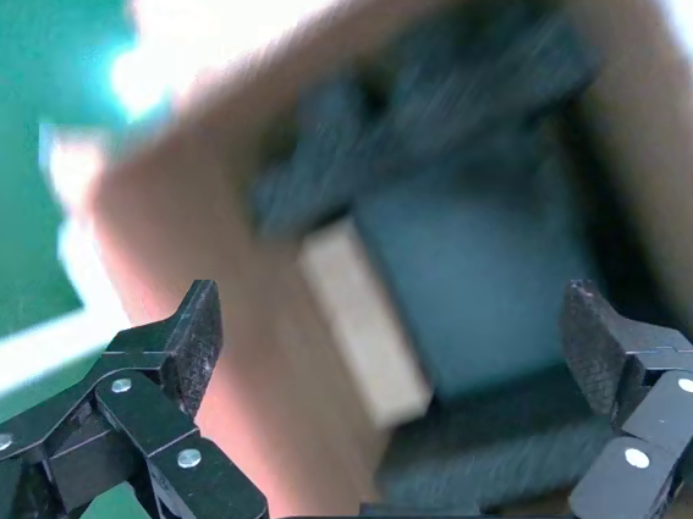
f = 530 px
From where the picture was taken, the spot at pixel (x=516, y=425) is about 0.402 m away.
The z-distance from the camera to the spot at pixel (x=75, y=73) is 0.471 m.
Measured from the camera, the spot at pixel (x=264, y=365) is 0.375 m away.
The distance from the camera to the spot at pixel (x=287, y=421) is 0.376 m.
